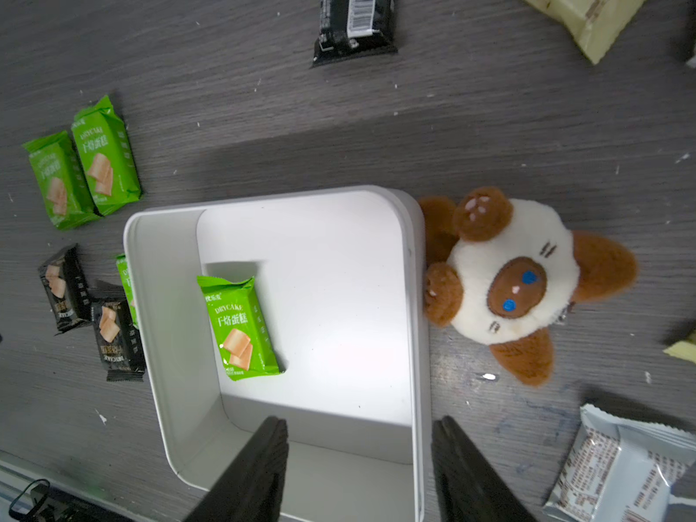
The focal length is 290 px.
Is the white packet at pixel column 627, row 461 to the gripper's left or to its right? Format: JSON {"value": "right"}
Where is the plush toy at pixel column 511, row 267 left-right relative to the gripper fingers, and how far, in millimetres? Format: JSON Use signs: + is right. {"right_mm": 67}
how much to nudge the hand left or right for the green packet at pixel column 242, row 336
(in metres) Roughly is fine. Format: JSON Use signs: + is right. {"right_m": -0.10}
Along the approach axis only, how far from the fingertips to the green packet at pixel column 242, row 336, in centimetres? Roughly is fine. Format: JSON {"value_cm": 11}
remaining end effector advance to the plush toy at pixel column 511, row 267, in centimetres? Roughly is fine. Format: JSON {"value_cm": 6}
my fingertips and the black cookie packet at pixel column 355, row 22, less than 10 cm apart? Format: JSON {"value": false}
